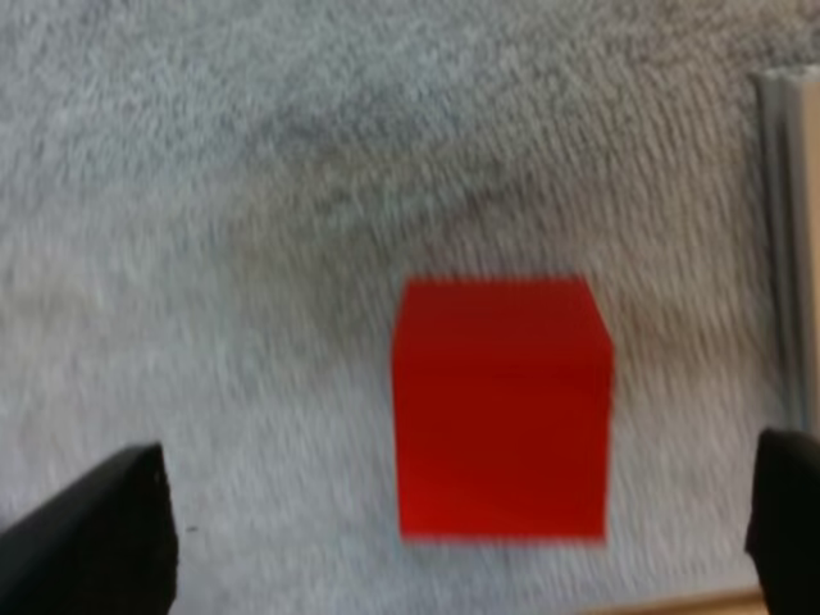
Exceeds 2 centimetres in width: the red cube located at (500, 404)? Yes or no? yes
